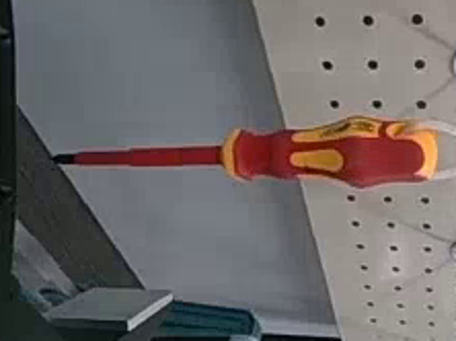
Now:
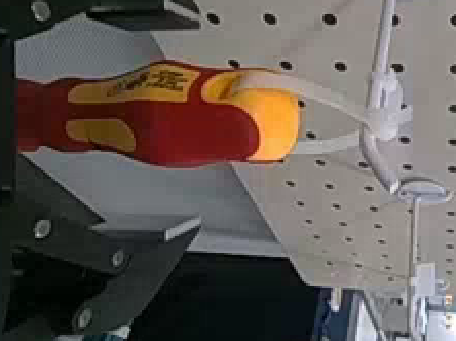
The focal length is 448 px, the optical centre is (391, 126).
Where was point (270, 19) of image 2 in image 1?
[377, 104]
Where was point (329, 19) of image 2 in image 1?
[421, 104]
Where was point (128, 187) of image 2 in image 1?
[193, 264]
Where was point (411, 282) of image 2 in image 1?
out of view
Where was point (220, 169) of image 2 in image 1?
[286, 242]
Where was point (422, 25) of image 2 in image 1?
out of view
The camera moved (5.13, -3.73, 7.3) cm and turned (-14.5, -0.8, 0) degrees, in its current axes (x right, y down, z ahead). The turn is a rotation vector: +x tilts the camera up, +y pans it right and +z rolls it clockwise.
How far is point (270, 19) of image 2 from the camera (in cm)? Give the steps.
In image 1: (377, 104)
Lens distortion: small
Without the rotation = (377, 104) rotated by (14.5, 0.8, 0) degrees = (383, -14)
Disparity in x = 383 - 270 = 113 px
Pixels from centre = 383 - 391 = -8 px
Depth = (focal length × move right - pixels from centre × move ahead) / disparity = (448 × 5.13 - (-8) × 7.3) / 113 = (2298.24 - (-58.4)) / 113 = 2356.64 / 113 = 20.9 cm
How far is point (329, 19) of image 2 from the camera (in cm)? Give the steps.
In image 1: (421, 104)
Lens distortion: small
Without the rotation = (421, 104) rotated by (14.5, 0.8, 0) degrees = (429, -14)
Disparity in x = 429 - 329 = 100 px
Pixels from centre = 429 - 391 = 38 px
Depth = (focal length × move right - pixels from centre × move ahead) / disparity = (448 × 5.13 - 38 × 7.3) / 100 = (2298.24 - 277.4) / 100 = 2020.84 / 100 = 20.2 cm
